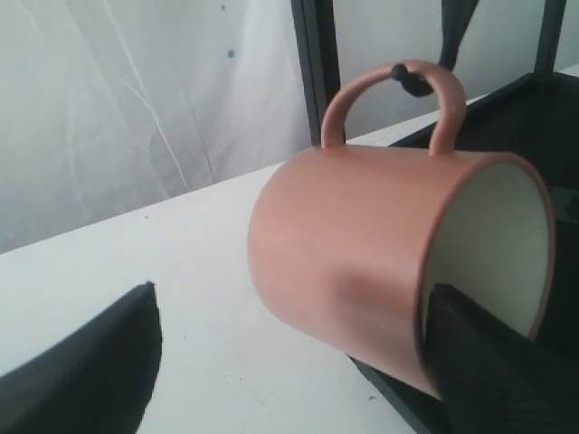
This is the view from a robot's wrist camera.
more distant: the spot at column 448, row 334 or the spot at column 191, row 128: the spot at column 191, row 128
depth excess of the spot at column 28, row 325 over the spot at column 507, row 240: 299 mm
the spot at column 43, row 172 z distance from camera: 668 mm
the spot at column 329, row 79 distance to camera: 235 mm
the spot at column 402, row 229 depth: 133 mm
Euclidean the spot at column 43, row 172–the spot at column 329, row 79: 580 mm
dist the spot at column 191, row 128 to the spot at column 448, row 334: 644 mm
